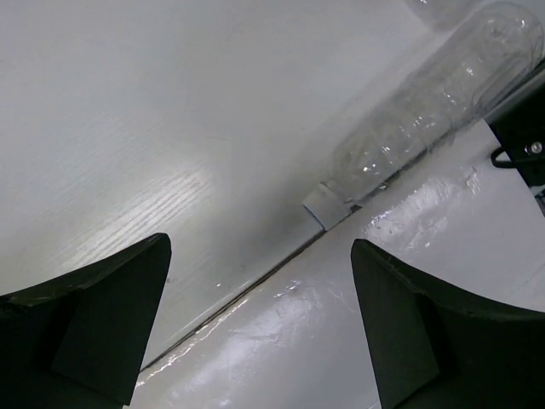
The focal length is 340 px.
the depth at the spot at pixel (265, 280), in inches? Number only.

11.1

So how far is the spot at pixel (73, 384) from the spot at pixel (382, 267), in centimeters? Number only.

9.1

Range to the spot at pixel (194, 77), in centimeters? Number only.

27.3

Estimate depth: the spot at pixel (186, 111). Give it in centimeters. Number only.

27.3

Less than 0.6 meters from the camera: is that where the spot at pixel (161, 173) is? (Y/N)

Y

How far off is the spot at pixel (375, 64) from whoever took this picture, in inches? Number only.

11.3

